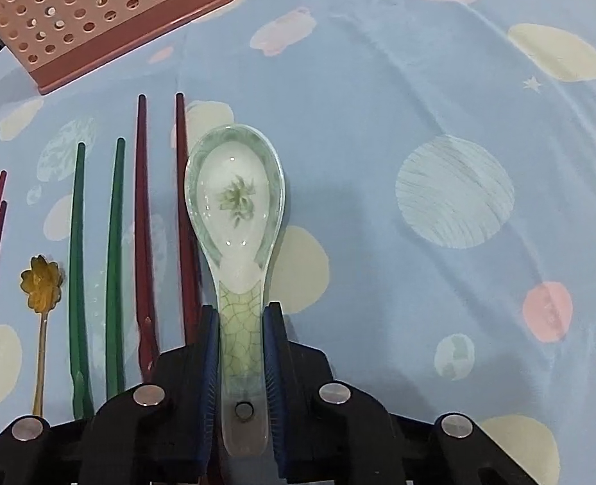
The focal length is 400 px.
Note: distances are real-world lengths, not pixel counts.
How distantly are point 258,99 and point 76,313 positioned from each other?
13.2 cm

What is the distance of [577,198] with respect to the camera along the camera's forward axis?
12.4 cm

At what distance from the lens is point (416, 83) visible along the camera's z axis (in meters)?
0.166

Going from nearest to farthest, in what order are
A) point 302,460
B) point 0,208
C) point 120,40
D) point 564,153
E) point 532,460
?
point 302,460 < point 532,460 < point 564,153 < point 0,208 < point 120,40

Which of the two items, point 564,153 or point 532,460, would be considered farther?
point 564,153

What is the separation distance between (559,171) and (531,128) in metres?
0.023

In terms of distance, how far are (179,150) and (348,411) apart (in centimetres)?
14.7

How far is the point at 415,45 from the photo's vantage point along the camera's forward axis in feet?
0.589

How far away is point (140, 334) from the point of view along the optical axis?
5.53 inches

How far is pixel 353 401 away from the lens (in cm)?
7.8

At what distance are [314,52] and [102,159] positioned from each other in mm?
130

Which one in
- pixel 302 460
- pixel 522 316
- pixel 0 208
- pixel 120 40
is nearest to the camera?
pixel 302 460

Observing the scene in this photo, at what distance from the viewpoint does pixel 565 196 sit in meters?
0.126

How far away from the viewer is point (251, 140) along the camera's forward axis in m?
0.165

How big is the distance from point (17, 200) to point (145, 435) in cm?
21.2

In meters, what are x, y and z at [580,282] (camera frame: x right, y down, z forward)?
(0.098, 0.015, 0.111)

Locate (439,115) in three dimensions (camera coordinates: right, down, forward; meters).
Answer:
(0.061, -0.052, 0.156)

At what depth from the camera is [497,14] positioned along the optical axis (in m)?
0.179

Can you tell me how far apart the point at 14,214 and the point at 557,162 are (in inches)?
11.26

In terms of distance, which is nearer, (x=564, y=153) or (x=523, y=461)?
(x=523, y=461)

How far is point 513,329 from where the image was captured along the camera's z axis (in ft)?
0.367

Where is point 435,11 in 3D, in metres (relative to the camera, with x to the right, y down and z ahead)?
(0.083, -0.128, 0.190)

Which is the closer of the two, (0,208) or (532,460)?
(532,460)
